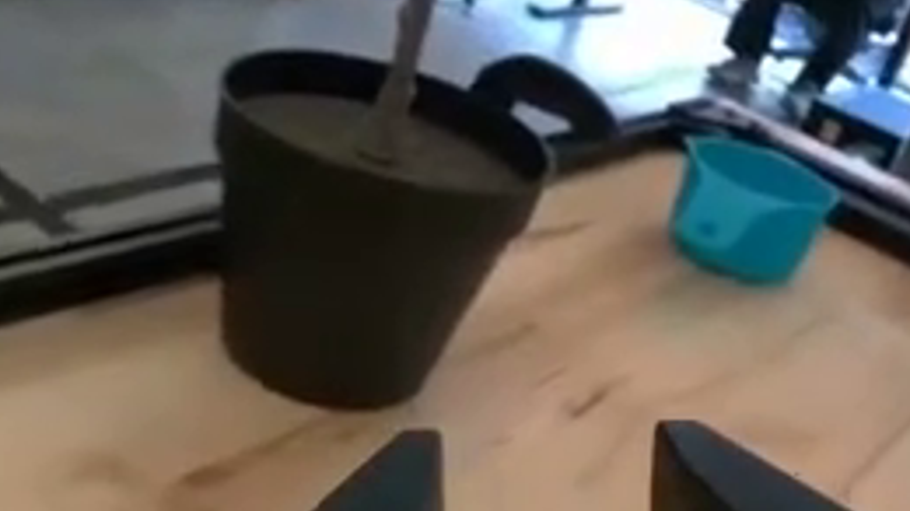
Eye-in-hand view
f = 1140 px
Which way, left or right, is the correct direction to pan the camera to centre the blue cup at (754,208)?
Right
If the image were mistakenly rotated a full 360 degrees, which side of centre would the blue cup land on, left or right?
Right
